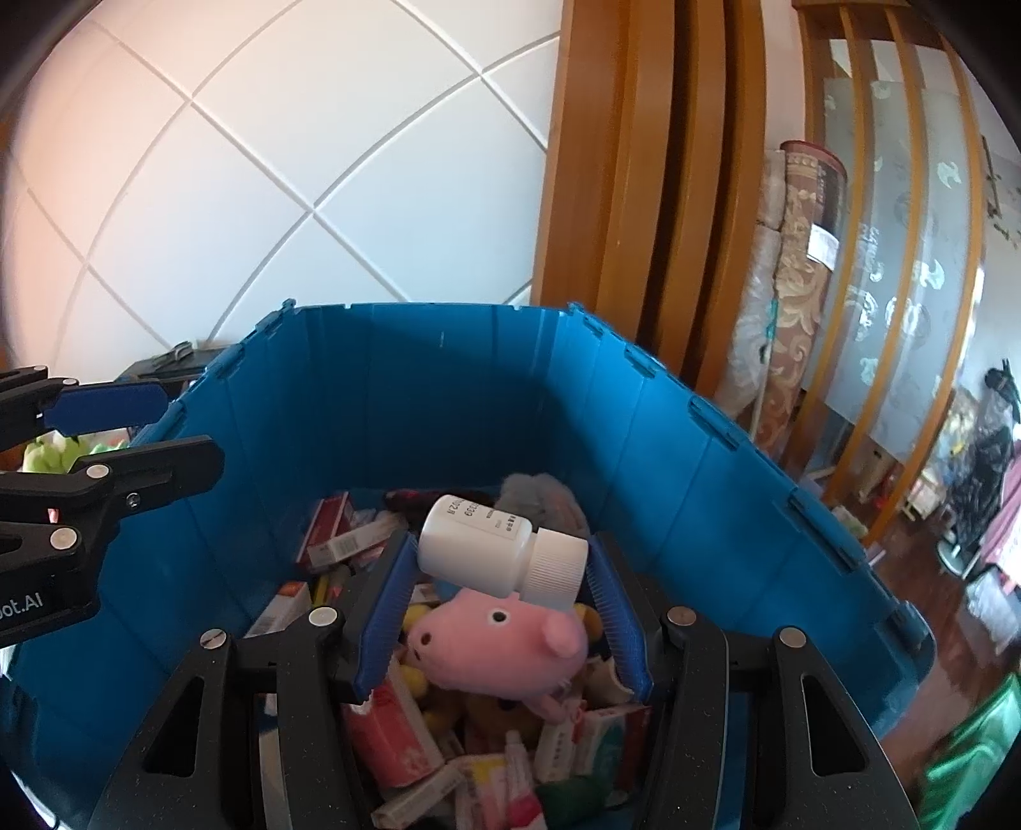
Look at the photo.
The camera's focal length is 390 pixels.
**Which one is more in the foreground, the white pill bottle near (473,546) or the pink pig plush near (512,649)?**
the white pill bottle

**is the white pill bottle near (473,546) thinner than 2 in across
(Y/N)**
Y

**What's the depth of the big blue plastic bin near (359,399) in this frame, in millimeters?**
535 mm

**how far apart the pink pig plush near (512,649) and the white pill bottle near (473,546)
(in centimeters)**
13 cm

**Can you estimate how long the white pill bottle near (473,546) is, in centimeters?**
5 cm

